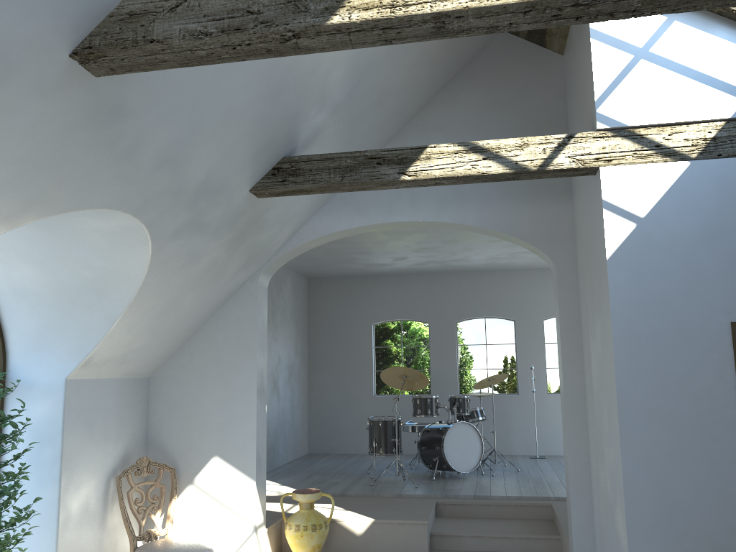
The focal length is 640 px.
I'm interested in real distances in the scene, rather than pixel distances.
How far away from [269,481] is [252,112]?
214 inches

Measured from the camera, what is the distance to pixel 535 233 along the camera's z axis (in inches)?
209

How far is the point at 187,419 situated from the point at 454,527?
278cm

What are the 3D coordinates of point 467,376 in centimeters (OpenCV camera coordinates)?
(162, 163, 1039)

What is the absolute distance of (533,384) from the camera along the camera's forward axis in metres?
9.80

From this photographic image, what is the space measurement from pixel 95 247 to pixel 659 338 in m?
3.57

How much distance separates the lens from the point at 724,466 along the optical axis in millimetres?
3661

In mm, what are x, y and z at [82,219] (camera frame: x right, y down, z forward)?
(-1677, -331, 3741)

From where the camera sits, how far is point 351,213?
18.5 feet

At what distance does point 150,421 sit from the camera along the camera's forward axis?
5699 millimetres

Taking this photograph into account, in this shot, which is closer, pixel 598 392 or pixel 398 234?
pixel 598 392

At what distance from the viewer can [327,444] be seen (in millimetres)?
10547

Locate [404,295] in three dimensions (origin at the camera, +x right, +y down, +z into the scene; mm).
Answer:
(607, 331, 10666)

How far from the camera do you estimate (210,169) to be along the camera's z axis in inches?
154

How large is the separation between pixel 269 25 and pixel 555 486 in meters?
6.40

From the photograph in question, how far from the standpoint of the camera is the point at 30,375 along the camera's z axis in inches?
184

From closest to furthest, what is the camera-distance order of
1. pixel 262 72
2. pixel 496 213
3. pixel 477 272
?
pixel 262 72
pixel 496 213
pixel 477 272

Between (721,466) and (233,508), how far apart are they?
3.76 meters

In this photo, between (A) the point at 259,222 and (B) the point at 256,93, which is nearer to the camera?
(B) the point at 256,93

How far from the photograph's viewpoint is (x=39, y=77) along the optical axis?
2535mm

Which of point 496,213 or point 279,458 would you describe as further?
point 279,458

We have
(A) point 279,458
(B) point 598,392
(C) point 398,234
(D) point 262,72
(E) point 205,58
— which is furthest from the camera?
(A) point 279,458

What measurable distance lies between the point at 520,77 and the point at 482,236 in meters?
2.57
